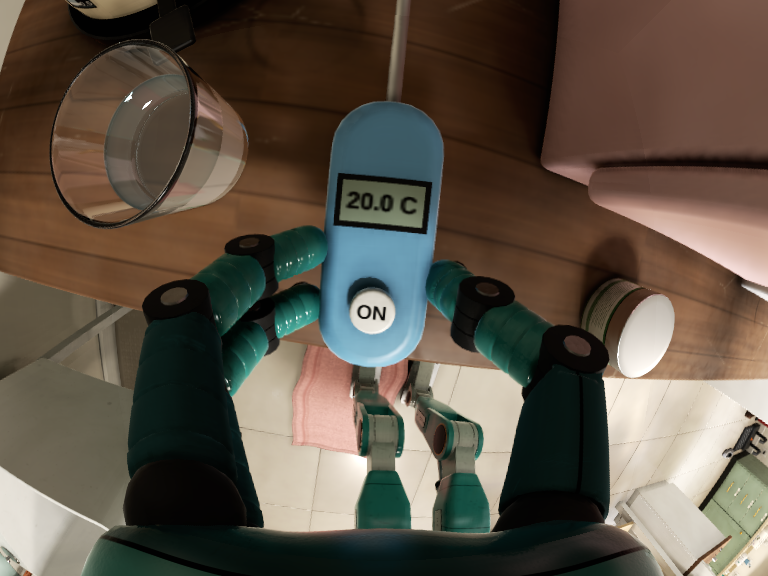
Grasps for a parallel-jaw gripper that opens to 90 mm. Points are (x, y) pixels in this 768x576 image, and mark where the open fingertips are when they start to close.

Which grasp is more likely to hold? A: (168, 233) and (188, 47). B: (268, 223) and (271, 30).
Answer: A

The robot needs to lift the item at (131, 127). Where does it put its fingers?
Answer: [[163, 222], [210, 75]]

